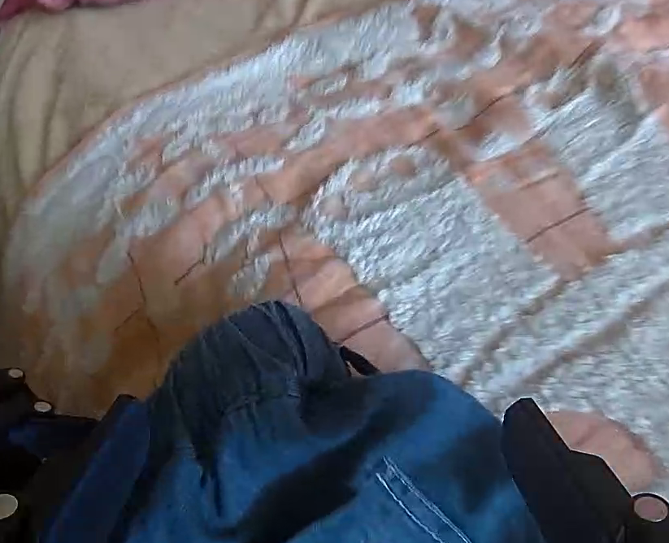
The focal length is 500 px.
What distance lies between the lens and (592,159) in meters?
0.211

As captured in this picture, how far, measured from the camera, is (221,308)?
209 mm

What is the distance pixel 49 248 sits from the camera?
261 mm

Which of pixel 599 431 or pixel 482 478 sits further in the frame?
pixel 599 431

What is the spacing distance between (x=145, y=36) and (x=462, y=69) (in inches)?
10.83

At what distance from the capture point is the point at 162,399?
0.452 ft

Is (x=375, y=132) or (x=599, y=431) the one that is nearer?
(x=599, y=431)

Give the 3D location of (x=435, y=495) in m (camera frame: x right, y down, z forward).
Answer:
(0.027, 0.061, 0.124)

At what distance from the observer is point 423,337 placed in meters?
0.182

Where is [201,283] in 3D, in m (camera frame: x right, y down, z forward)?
(-0.060, 0.005, 0.219)

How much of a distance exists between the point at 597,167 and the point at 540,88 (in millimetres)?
61

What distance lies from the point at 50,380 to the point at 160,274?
0.280 feet

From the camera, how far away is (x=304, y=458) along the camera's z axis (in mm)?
117

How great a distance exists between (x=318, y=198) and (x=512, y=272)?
3.65 inches

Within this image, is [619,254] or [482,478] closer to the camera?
[482,478]

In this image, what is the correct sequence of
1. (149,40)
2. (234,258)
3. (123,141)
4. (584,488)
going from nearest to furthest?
(584,488)
(234,258)
(123,141)
(149,40)

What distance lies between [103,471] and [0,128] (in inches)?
16.34

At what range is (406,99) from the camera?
0.857 ft

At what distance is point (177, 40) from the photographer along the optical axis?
1.180ft

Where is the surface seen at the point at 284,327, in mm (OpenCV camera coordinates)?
(-14, 16, 141)

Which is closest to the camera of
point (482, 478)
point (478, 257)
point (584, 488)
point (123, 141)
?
point (584, 488)

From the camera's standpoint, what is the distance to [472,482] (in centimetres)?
12.6
